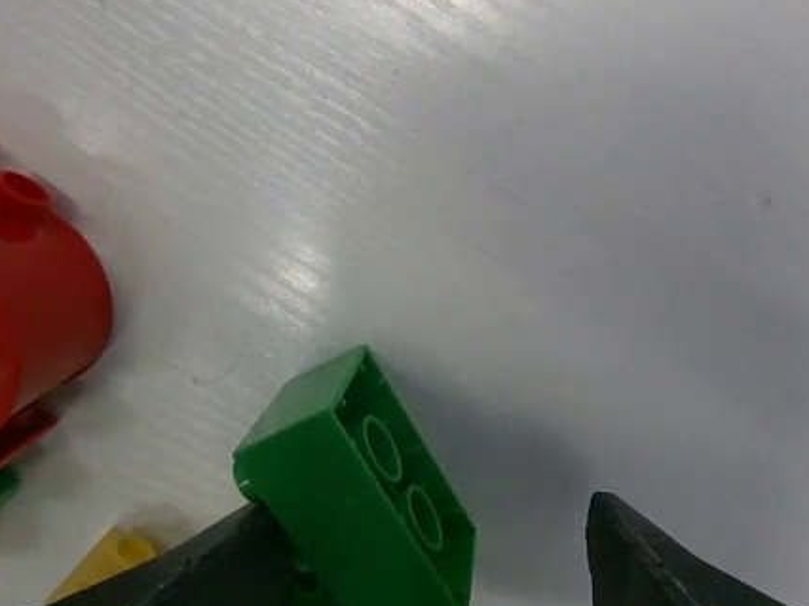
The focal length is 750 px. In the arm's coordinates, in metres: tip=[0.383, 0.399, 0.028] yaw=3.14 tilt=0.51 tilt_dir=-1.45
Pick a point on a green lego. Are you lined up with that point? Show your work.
Green lego: at (335, 460)
Going straight down, the gripper lands at: (440, 506)
Gap right in the image ≈ -0.014 m
Gap up in the image ≈ 0.021 m
Image right, in the arm's axes = (cos(yaw), sin(yaw)) = (cos(3.14), sin(3.14)) = (-1.000, 0.002)
Image up, in the arm's axes = (-sin(yaw), cos(yaw)) = (-0.002, -1.000)
Move = gap right * image right + gap up * image up = -0.014 * (-1.000, 0.002) + 0.021 * (-0.002, -1.000) = (0.014, -0.021) m
Target = tip + move = (0.383, 0.399) + (0.014, -0.021) = (0.397, 0.378) m
Length of the move = sqrt(0.014^2 + (-0.021)^2) = 0.025 m
Lined up (within 0.02 m)? 0.025 >= 0.02, so no
